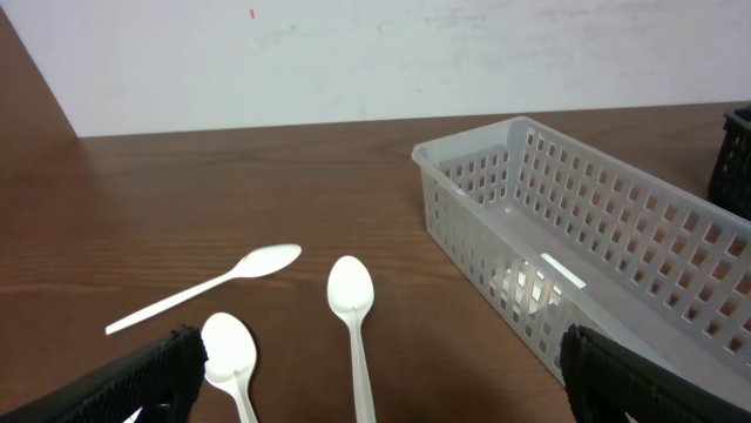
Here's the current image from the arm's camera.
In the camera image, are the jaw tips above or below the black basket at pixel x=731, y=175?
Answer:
below
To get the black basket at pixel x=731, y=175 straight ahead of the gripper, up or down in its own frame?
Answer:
down
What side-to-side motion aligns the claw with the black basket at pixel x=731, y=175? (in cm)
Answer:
right 32.8 cm
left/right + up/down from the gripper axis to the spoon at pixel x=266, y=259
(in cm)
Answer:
left 10.5 cm and down 12.6 cm
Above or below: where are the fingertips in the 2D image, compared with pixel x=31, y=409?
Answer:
above
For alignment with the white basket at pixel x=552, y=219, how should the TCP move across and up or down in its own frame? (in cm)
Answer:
right 16.5 cm and down 9.3 cm
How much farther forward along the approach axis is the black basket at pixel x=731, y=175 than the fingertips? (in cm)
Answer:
~26.0 cm
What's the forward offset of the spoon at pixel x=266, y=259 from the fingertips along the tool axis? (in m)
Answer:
~0.232 m
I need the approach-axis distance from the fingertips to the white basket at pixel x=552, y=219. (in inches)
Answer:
~9.9 in
